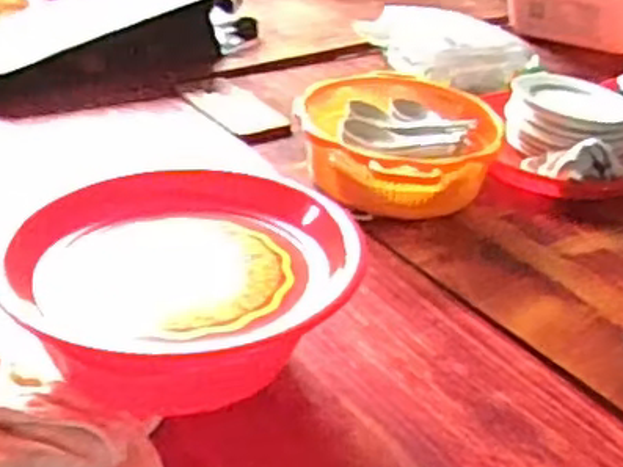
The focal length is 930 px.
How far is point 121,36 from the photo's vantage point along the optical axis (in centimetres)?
117.1

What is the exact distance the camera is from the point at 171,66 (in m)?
1.192

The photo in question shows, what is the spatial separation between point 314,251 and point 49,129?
485mm

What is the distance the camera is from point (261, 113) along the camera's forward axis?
1.101 meters

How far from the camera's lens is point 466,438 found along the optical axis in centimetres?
67.5

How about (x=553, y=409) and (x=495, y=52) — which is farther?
(x=495, y=52)

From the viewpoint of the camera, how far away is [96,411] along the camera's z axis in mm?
641

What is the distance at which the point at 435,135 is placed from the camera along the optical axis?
93.4 centimetres

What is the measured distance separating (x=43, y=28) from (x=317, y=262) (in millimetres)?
643

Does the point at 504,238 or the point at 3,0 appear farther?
the point at 3,0

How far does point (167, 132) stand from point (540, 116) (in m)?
0.432

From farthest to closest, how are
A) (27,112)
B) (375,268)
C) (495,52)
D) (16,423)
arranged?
(495,52) → (27,112) → (375,268) → (16,423)

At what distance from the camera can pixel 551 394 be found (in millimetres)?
724

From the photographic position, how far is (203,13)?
4.053ft

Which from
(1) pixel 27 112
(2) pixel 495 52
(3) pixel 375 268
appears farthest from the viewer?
(2) pixel 495 52

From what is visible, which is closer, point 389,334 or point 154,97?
point 389,334

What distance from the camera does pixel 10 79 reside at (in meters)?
1.090

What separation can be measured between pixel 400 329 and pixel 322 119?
32.5 cm

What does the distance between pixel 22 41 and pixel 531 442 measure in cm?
78.1

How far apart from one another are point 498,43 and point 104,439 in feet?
2.722

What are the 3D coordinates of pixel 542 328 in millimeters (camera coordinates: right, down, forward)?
(199, 82, 787)

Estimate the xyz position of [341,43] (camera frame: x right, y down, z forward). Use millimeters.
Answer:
(43, -275, 1331)

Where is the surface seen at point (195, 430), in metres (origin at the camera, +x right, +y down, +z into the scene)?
(-0.080, 0.137, 0.656)
